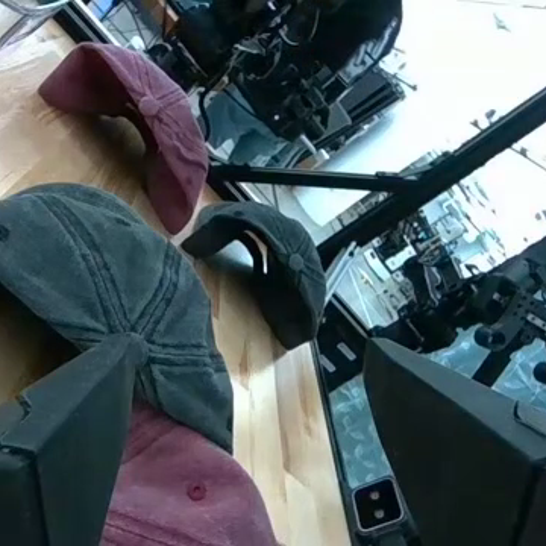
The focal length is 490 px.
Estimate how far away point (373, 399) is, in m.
0.101
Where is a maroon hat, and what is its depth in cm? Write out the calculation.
Location: (108, 82)
Opposite edges: (71, 51), (200, 187)
Span in the image = √((200 − 71)² + (187 − 51)²) = 187 px
Actual span ≈ 16.7 cm
Distance = focal length × actual span ÷ span in the image = 490 × 16.7 ÷ 187 = 43.8 cm
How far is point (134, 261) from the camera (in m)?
0.231
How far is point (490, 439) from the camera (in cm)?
6.6
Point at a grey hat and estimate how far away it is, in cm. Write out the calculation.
Location: (290, 281)
Opposite edges: (211, 207), (321, 313)
Span in the image = √((321 − 211)² + (313 − 207)²) = 153 px
Actual span ≈ 16.6 cm
Distance = focal length × actual span ÷ span in the image = 490 × 16.6 ÷ 153 = 53.2 cm
